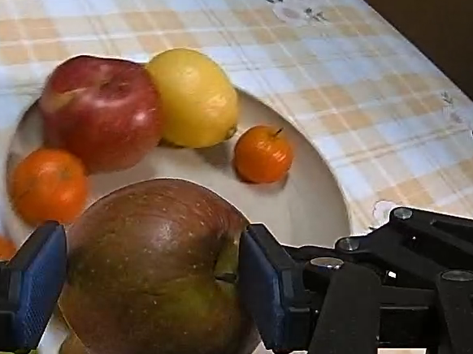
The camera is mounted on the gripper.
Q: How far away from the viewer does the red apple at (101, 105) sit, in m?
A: 0.302
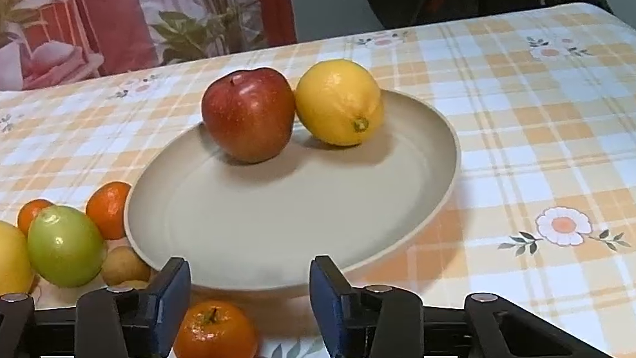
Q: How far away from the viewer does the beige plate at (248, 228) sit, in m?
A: 0.270
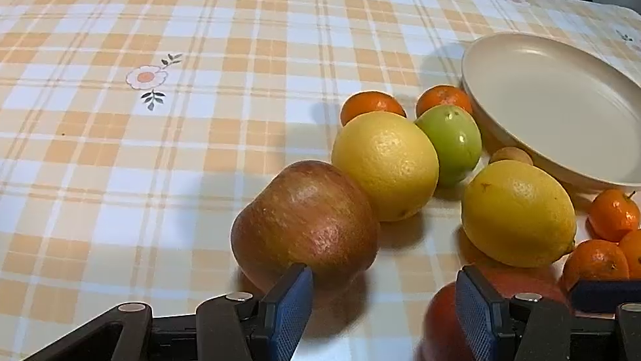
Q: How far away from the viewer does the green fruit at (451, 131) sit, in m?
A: 0.278
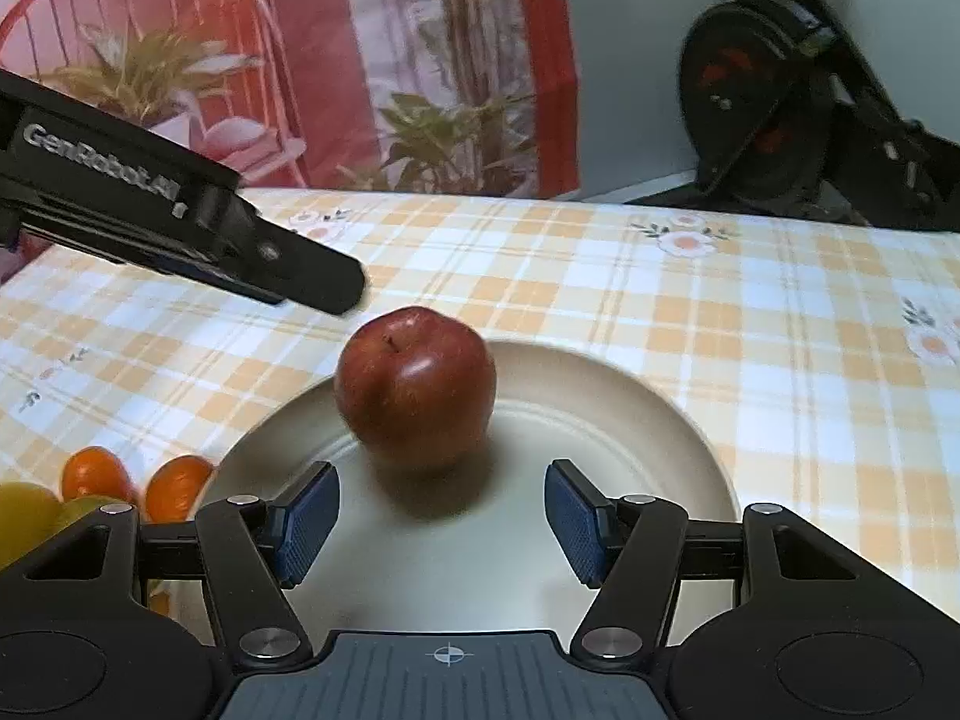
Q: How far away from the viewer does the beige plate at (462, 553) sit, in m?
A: 0.199
